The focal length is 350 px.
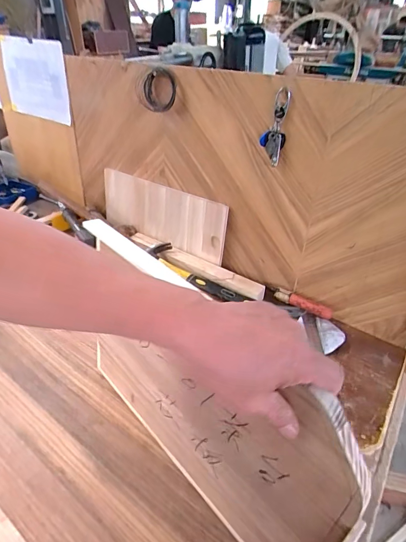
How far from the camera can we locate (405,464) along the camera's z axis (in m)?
1.25

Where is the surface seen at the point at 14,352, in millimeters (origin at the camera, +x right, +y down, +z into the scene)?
(-361, 157, 669)

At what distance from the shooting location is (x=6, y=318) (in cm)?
29.3

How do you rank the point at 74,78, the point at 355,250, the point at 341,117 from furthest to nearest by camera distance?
the point at 74,78, the point at 355,250, the point at 341,117

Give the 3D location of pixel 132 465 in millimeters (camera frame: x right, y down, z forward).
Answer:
(-103, 283, 506)

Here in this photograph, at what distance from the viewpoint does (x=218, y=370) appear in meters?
0.27

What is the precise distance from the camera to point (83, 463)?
1.672 feet

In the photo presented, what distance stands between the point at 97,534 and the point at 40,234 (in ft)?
1.30

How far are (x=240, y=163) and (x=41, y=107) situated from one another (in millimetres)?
712

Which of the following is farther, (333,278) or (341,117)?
(333,278)

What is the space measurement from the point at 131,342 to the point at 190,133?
0.54m

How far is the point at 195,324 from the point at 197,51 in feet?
5.68

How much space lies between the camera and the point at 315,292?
814 millimetres

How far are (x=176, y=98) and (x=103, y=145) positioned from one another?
0.31m

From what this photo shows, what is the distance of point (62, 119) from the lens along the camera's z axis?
1.05 m

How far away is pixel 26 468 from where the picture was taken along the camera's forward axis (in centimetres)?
50.3

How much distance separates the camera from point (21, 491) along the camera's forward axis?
0.48 metres

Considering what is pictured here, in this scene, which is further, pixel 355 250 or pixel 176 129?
pixel 176 129

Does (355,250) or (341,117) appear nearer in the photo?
(341,117)

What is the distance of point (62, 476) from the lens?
0.49 metres

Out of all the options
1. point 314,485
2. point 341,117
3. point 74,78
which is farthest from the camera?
point 74,78

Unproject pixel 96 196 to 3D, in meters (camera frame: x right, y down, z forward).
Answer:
(-0.343, -0.241, 1.123)

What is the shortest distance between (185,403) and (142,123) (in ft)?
2.38
